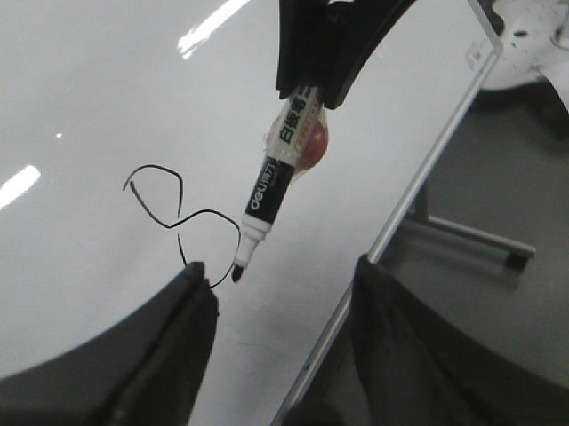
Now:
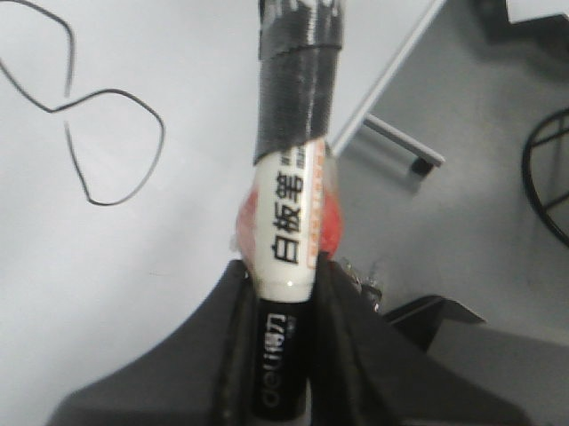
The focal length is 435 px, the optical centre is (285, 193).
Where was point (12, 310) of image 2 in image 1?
hidden
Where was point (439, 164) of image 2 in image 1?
[532, 255]
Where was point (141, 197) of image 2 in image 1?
[231, 282]
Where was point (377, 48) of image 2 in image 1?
[403, 154]
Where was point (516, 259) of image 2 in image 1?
out of view
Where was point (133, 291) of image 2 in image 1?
[232, 359]
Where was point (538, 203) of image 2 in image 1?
out of view
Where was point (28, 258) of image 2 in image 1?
hidden
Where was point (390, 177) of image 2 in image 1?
[484, 276]
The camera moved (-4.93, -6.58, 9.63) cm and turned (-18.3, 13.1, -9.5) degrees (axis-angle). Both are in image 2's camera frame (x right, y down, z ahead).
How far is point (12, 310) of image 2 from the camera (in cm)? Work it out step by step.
Same point in image 1: hidden, so can't triangulate
Estimated depth ≈ 25.6 cm
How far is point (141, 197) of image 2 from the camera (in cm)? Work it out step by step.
Same point in image 1: (231, 282)
Lens distortion: small
Without the rotation = (231, 282) rotated by (18.3, -13.1, 9.5) degrees = (123, 123)
Shift in y = 123 - 197 = -74 px
Pixels from centre = 123 - 193 = -70 px
Depth = (focal length · move down - pixels from centre · move ahead) / shift = (435 · (-6.58) - (-70) · 9.63) / (-74) = (-2862.3 - (-674.1)) / (-74) = -2188.2 / (-74) = 29.6 cm
